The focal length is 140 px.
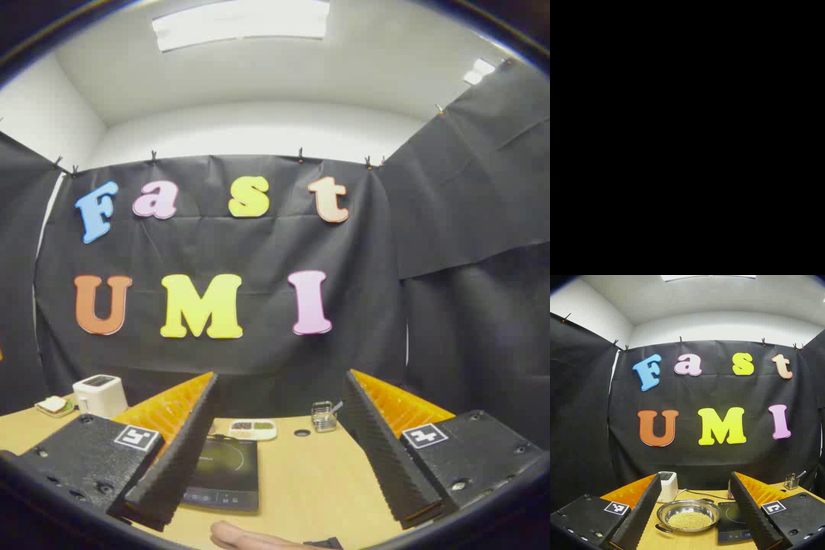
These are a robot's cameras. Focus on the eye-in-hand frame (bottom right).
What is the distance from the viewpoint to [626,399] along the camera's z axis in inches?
42.11

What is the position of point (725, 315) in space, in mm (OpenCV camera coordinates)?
(621, -1963, 1808)

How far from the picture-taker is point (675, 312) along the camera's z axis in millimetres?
1969

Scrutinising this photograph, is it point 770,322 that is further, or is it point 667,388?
point 770,322

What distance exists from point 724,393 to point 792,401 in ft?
1.855

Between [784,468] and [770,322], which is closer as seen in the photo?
[784,468]

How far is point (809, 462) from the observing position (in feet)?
2.175

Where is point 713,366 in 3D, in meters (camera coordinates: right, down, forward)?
(0.212, -0.432, 1.072)

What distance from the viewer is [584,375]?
0.830 metres

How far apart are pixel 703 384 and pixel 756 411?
1.537 ft

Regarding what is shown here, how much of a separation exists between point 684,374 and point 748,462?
908 mm

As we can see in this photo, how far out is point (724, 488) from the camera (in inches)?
32.38

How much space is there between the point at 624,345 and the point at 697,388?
111.6 cm

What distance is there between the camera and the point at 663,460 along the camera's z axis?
932mm

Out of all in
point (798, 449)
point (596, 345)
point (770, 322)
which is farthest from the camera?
point (770, 322)

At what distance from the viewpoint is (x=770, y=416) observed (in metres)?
0.890

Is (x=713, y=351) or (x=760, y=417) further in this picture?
(x=713, y=351)

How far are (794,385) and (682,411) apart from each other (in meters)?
0.960

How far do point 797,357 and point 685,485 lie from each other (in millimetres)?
1602

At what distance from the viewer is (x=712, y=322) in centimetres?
178.0

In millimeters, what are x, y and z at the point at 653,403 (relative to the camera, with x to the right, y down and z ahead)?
(-271, -81, 1055)

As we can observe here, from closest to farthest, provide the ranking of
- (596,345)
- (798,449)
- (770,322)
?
1. (798,449)
2. (596,345)
3. (770,322)

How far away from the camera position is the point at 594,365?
925 millimetres
